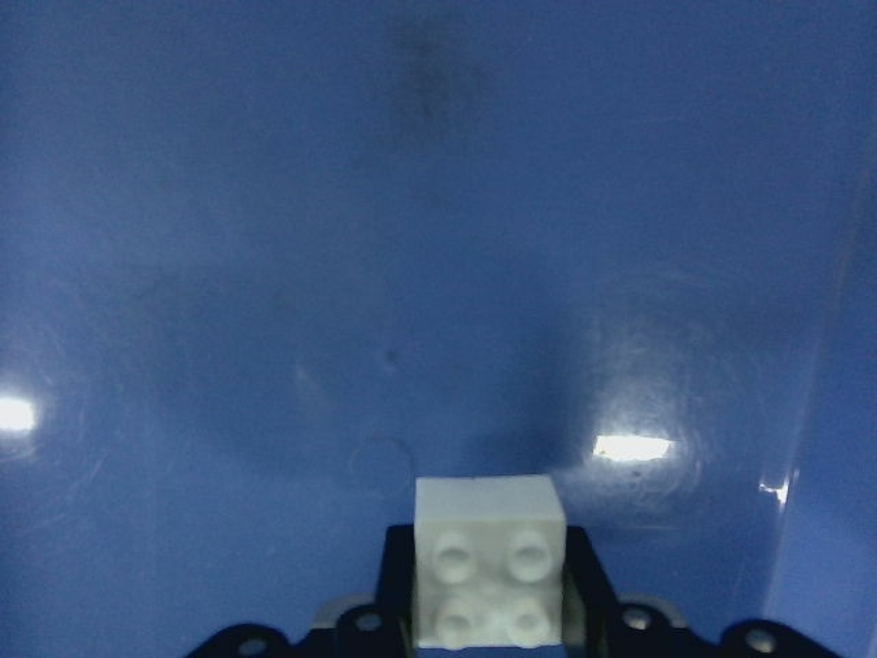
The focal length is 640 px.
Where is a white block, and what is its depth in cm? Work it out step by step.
Pixel: (488, 533)
Endpoints: (417, 562), (562, 562)
Span in pixels = 562 - 417 = 145 px
True span: about 3.1 cm
Distance from the camera = focal length * true span / span in pixels = 640 * 3.1 / 145 = 13.7 cm
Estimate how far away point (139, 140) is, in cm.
14.7
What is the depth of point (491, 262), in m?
0.15
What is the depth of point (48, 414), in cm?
16.1
